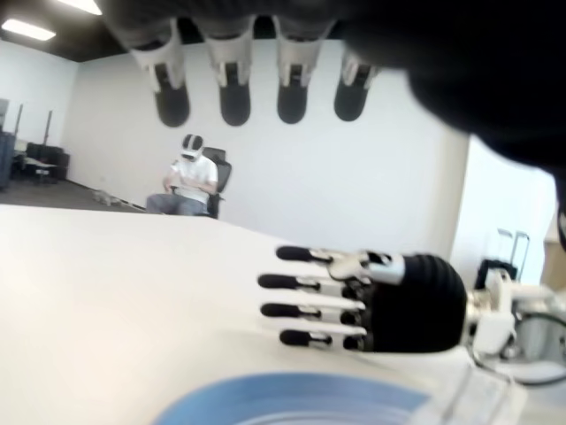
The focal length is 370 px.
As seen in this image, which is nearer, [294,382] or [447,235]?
[294,382]

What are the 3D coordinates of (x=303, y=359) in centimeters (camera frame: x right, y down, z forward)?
(1.7, 10.6, 25.6)

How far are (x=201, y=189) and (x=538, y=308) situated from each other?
2874mm

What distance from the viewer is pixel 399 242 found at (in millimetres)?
3166

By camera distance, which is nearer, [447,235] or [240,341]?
[240,341]

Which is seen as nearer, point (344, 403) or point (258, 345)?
point (344, 403)

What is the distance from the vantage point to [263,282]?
0.283 meters

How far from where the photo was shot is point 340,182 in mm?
3350

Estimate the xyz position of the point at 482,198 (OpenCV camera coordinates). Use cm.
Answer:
(170.8, -13.5, 277.2)

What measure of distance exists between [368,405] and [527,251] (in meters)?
3.221

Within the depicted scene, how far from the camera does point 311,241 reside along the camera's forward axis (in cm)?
344.3

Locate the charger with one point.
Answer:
(478,399)

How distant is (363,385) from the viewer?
0.179m

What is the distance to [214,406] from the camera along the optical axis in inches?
5.40

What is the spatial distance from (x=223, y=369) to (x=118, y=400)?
0.263ft

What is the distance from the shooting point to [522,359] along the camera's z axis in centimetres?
18.4

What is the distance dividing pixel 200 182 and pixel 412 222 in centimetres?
184.2

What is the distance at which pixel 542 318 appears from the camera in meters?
0.178
